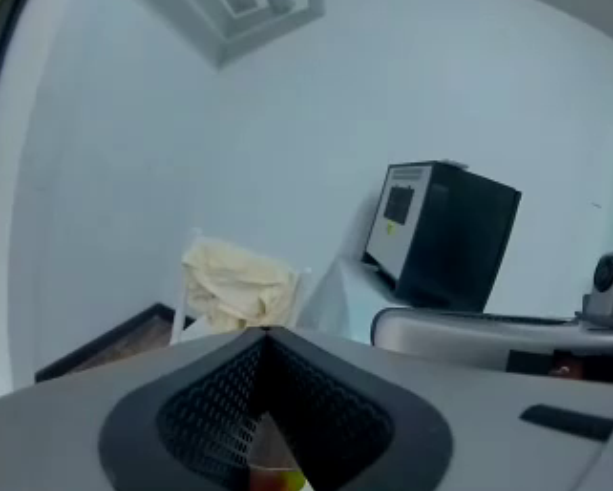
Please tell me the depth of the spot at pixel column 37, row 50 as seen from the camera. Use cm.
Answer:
approx. 45.5 cm
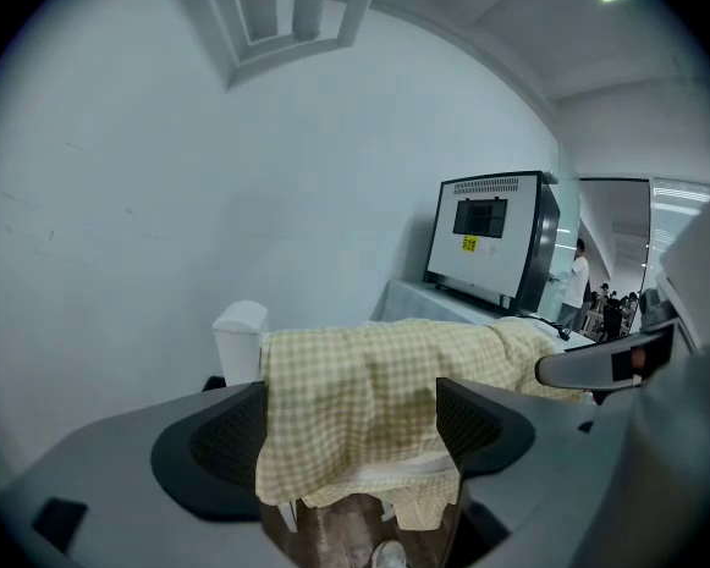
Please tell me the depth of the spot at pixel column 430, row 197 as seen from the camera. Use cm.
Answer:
approx. 87.8 cm
